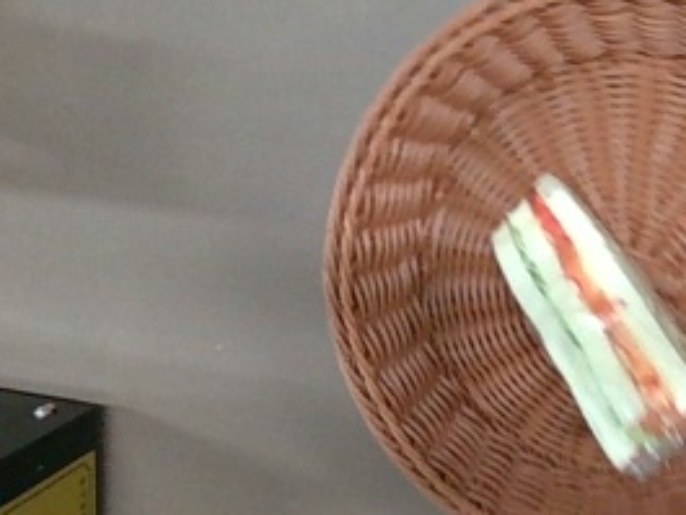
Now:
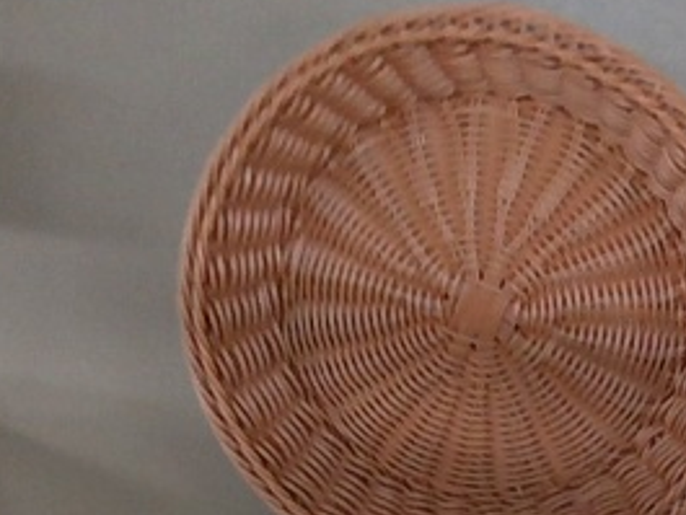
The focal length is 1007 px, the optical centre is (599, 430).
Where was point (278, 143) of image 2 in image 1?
[425, 112]
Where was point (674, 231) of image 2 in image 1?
out of view
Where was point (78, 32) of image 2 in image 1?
[209, 0]
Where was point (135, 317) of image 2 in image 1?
[269, 295]
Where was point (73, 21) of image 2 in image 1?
out of view
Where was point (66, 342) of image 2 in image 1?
[198, 323]
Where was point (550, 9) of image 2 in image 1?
out of view
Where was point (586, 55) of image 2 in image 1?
out of view
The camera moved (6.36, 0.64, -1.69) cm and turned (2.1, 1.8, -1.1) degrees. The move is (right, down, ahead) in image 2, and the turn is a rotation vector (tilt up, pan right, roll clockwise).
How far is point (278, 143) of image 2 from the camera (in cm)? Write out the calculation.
Same point in image 1: (425, 112)
Lens distortion: small
Corrected for the turn = (425, 112) rotated by (-2.1, -1.8, 1.1) degrees = (400, 147)
Parallax in x = 400 - 278 = 122 px
Pixels from centre = 400 - 599 = -199 px
Depth = (focal length · move right - pixels from centre · move ahead) / parallax = (1007 · 6.36 - (-199) · (-1.69)) / 122 = (6404.52 - 336.31) / 122 = 6068.21 / 122 = 49.7 cm
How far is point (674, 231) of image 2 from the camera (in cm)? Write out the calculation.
Same point in image 1: out of view, so can't triangulate
Depth ≈ 51.8 cm
